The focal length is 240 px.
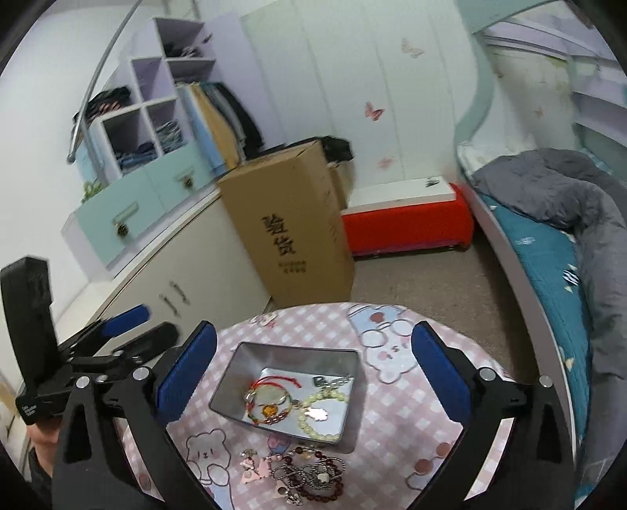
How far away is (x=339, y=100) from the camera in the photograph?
1.275 meters

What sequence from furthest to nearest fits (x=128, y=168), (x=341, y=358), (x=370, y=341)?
(x=128, y=168) > (x=370, y=341) > (x=341, y=358)

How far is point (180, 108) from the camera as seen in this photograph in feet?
3.048

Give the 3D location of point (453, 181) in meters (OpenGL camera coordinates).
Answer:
(0.947, 0.497, -1.385)

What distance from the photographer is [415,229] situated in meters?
1.297

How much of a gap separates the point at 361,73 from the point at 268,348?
1.524 meters

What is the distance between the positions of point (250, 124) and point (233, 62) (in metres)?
0.495

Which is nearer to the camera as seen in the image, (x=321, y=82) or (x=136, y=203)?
(x=136, y=203)

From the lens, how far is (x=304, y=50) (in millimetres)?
1098

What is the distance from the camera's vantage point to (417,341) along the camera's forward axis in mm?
101

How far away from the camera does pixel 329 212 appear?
1.119m

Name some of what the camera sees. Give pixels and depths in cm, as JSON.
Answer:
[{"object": "shiny metal tin", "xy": [251, 376], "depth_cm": 27.1}]

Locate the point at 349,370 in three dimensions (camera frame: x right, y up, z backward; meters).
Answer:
(0.040, -0.125, -0.242)

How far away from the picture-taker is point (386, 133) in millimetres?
1337

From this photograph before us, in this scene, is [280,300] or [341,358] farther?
[280,300]

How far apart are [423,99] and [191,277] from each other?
1.571 meters

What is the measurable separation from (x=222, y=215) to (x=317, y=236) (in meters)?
0.463

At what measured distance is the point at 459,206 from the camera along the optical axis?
114.0cm
